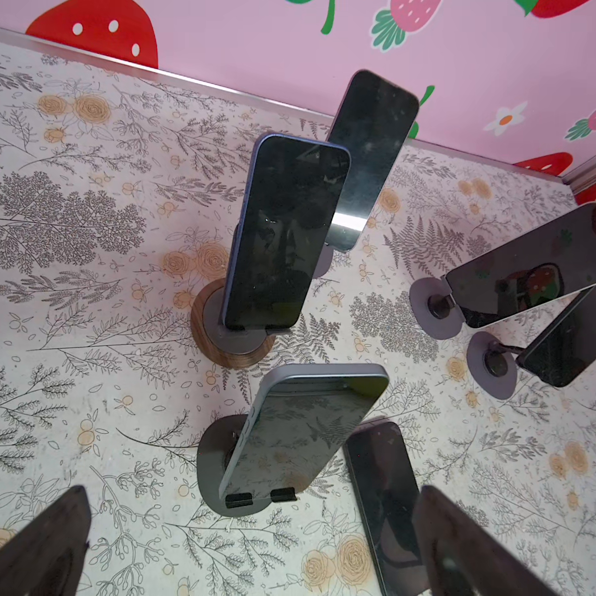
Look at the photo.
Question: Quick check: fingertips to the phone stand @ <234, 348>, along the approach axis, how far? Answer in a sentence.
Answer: In the gripper's forward direction, the gap from the tips to the phone stand @ <234, 348> measures 8.9 in.

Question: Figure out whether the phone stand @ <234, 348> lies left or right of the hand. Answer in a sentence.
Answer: The lateral correction needed for the phone stand @ <234, 348> is to the left.

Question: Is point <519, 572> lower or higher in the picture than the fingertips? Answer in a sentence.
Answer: Point <519, 572> is lower in the picture.

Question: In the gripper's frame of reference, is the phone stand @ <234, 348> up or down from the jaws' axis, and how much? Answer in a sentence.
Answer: In the gripper's frame, the vertical correction needed to align with the phone stand @ <234, 348> is 3.7 in down.

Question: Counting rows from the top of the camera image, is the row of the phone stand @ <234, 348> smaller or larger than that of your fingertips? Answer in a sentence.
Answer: The row number is smaller for the phone stand @ <234, 348>.

